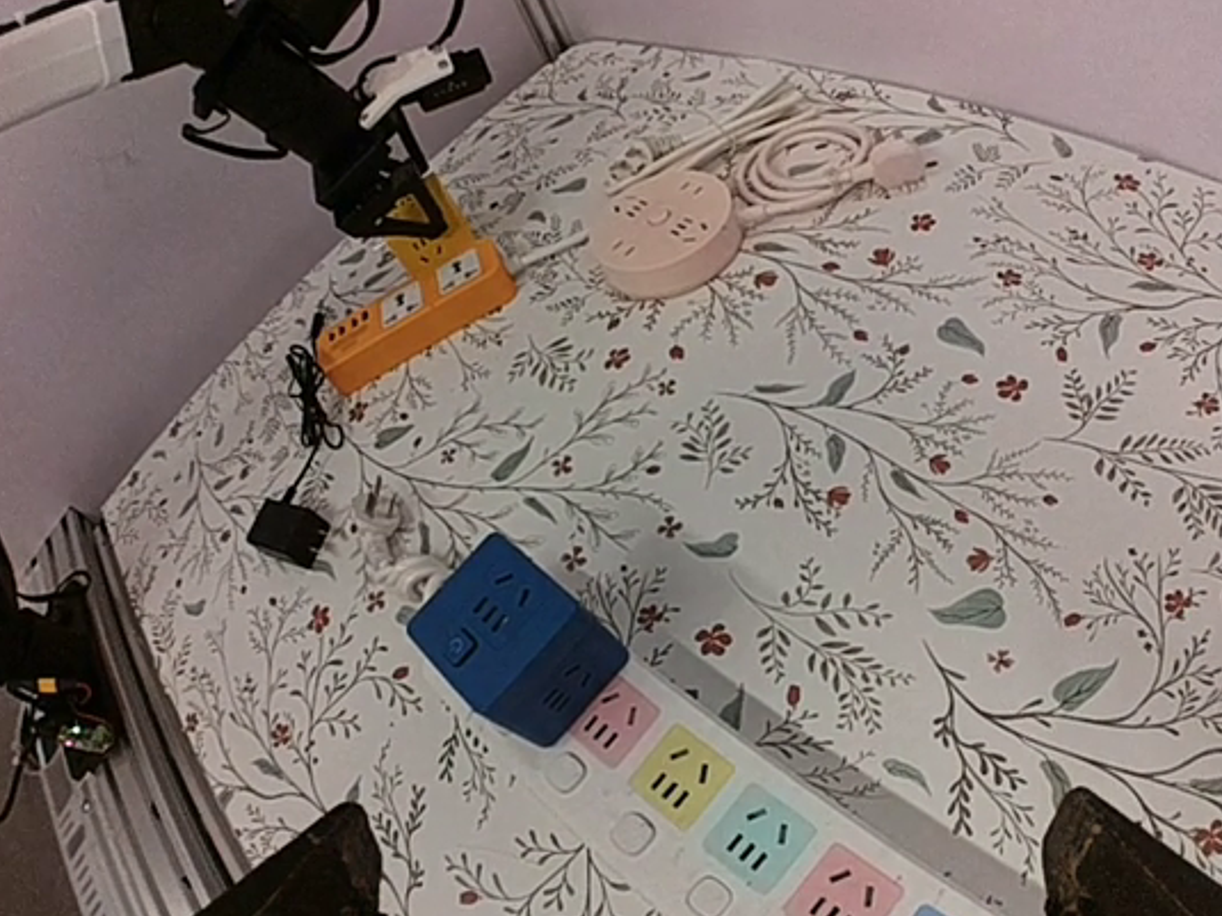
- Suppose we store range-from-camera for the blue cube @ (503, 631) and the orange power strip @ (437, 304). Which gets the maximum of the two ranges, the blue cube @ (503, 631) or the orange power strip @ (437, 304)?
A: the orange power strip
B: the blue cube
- A: the orange power strip
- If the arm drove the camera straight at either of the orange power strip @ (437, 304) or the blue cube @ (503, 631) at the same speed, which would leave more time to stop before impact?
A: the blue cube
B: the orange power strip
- B: the orange power strip
